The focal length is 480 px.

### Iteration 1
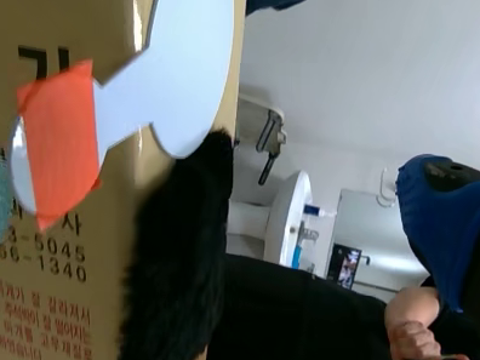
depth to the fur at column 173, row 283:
153 mm.
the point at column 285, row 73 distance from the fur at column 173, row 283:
1985 mm.

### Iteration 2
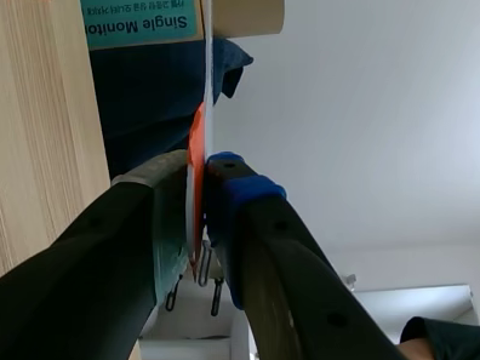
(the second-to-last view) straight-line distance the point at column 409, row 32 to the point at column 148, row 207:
1634 mm.

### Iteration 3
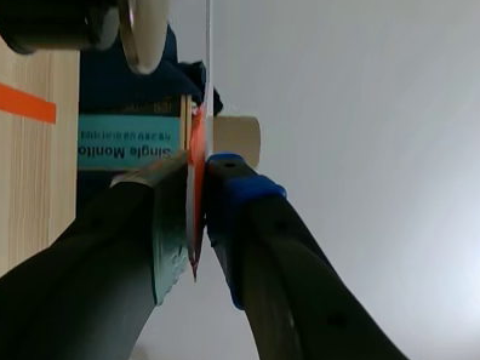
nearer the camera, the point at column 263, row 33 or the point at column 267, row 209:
The point at column 267, row 209.
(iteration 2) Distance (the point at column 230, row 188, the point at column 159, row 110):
462 mm.
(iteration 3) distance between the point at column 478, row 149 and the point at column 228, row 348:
1349 mm.

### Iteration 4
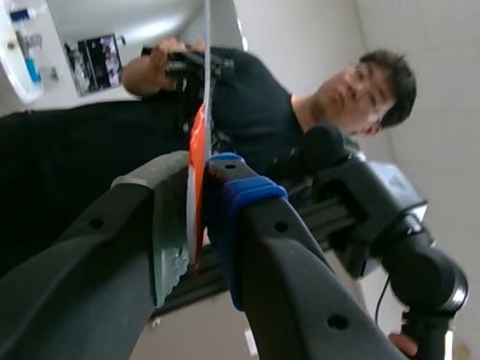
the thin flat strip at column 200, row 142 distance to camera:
115 mm.
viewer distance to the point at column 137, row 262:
96 mm.
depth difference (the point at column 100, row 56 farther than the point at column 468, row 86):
780 mm.
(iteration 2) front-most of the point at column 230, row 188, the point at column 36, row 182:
The point at column 230, row 188.

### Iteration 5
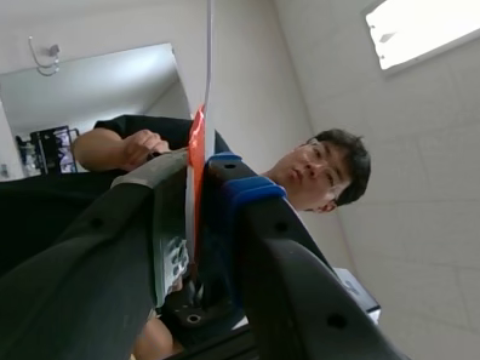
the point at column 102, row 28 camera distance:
2444 mm.
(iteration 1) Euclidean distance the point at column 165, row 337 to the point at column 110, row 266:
33 mm.

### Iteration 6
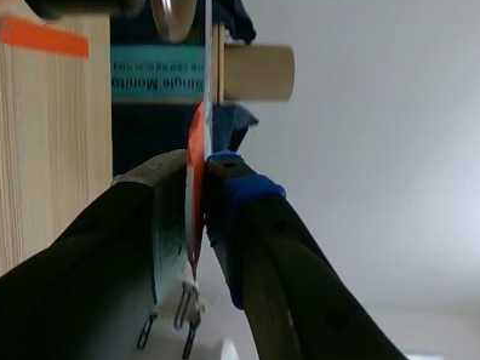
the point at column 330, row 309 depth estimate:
70 mm.
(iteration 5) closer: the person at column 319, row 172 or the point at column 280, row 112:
The person at column 319, row 172.
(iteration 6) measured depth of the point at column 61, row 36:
398 mm.
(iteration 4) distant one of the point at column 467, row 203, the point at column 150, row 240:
The point at column 467, row 203.
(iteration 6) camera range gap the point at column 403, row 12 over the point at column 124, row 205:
1001 mm.
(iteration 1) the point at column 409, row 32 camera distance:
1574 mm.
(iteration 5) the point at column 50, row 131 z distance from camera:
2741 mm.
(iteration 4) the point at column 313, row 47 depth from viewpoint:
2571 mm.
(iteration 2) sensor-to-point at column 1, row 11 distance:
337 mm.
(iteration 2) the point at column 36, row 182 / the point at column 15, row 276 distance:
335 mm.
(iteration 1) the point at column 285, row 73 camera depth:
2061 mm.
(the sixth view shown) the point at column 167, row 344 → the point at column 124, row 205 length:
2634 mm.
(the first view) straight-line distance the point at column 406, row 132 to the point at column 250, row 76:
793 mm.
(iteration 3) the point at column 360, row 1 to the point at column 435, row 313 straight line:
1345 mm.
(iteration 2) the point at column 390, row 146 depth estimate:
1711 mm.
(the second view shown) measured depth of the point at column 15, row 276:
72 mm.
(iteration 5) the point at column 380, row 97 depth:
2110 mm.
